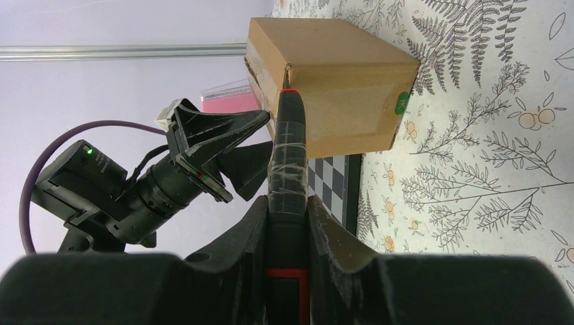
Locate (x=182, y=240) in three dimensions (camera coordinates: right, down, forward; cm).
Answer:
(-31.3, 21.9, 85.1)

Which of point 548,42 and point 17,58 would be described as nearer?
point 548,42

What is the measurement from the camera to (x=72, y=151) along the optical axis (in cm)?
26.5

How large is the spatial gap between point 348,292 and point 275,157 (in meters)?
0.10

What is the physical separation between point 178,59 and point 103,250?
0.76m

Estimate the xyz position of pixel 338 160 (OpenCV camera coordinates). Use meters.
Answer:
(0.064, -0.008, 0.390)

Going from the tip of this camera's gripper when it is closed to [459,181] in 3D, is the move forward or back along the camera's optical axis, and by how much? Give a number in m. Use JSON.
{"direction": "forward", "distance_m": 0.073}

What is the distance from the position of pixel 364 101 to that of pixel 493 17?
0.10m

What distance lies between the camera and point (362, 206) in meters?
0.38

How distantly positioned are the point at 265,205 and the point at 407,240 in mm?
223

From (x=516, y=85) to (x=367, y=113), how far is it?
0.377ft

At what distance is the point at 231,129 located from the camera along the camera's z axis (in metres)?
0.28

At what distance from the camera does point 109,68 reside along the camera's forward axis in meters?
0.87

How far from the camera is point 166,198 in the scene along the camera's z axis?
1.002ft

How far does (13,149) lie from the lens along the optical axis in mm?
786

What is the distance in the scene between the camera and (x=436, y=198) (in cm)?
24.9

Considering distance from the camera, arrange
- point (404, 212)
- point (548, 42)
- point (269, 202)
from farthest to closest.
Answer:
1. point (404, 212)
2. point (548, 42)
3. point (269, 202)

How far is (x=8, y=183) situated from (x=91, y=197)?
0.75 m

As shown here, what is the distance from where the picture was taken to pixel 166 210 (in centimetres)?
31.4

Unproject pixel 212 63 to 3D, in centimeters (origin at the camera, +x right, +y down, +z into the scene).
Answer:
(-25.0, -32.8, 93.9)

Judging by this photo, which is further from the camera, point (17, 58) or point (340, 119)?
point (17, 58)

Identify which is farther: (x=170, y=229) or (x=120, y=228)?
(x=170, y=229)

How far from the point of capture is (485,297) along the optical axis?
0.03m

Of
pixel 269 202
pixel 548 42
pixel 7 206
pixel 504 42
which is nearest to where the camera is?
pixel 269 202

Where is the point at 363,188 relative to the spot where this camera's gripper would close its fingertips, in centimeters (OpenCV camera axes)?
(9.5, 1.1, 22.5)

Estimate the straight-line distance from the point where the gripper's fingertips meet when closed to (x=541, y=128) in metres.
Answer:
0.15

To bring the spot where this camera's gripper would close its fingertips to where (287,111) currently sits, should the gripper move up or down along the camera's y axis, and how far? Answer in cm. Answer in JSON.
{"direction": "up", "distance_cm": 4.9}
